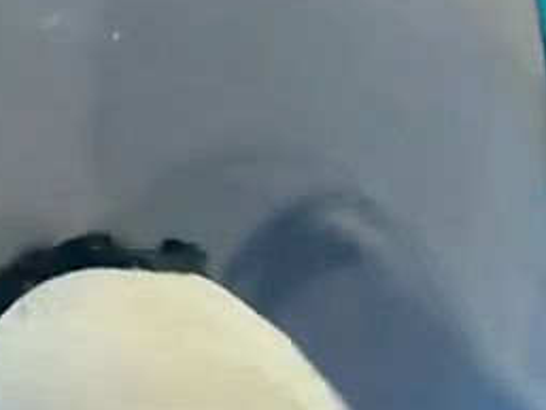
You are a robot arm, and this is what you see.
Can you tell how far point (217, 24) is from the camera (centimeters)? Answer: 19.0
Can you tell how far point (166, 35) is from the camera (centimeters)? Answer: 17.7
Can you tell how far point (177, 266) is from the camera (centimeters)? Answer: 15.4
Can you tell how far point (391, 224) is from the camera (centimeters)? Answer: 20.7
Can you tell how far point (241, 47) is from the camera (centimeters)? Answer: 19.2
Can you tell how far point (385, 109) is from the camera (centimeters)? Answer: 22.3
